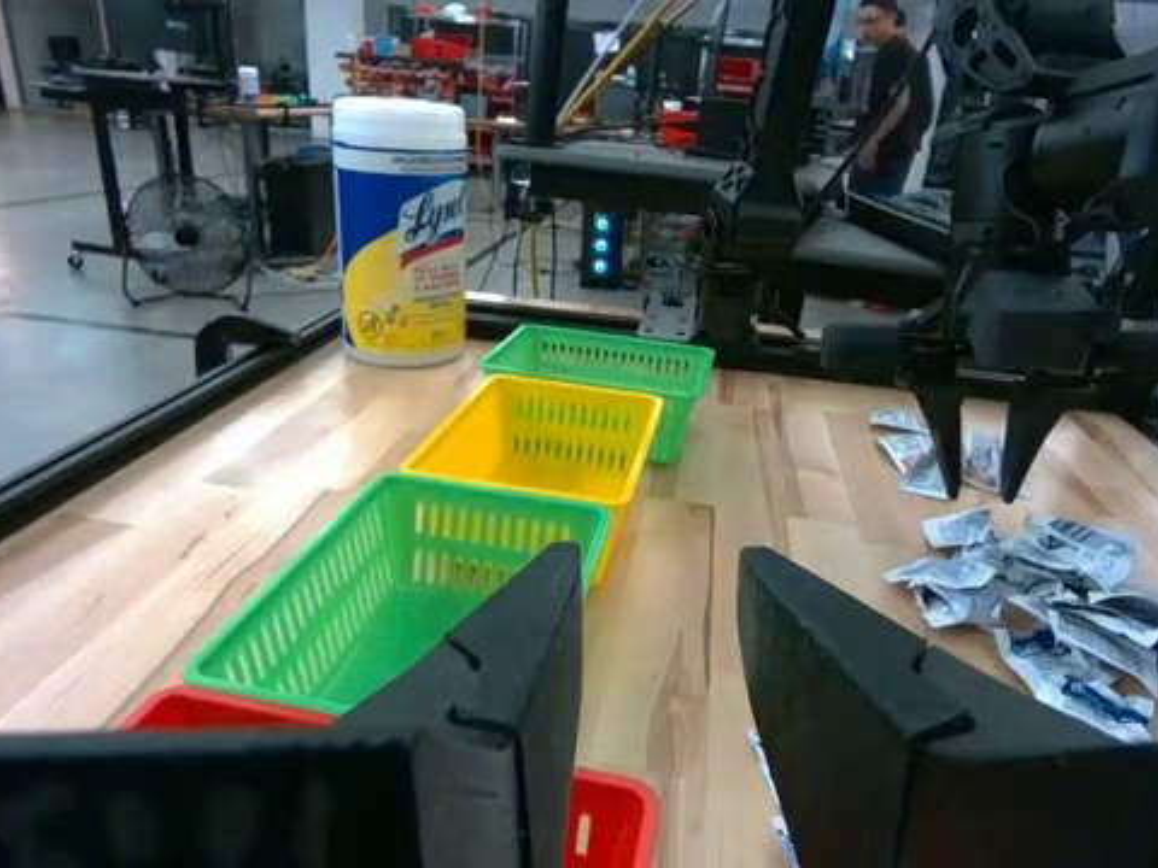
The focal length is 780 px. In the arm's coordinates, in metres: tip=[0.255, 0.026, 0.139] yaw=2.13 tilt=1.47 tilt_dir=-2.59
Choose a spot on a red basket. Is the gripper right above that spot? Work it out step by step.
Red basket: at (613, 804)
Where the gripper would land: below the picture
Offset right in the picture: about 0.004 m
Offset up in the picture: about 0.060 m
Picture right, in the arm's axes = (cos(yaw), sin(yaw)) = (cos(2.13), sin(2.13)) = (-0.531, 0.848)
Picture up, in the arm's axes = (-sin(yaw), cos(yaw)) = (-0.848, -0.531)
Move = offset right * picture right + offset up * picture up = 0.004 * (-0.531, 0.848) + 0.060 * (-0.848, -0.531) = (-0.053, -0.028) m
New position = tip + move = (0.255, 0.026) + (-0.053, -0.028) = (0.202, -0.002) m
Distance to move = sqrt((-0.053)^2 + (-0.028)^2) = 0.060 m
Lined up (within 0.02 m)? 0.060 >= 0.02, so no
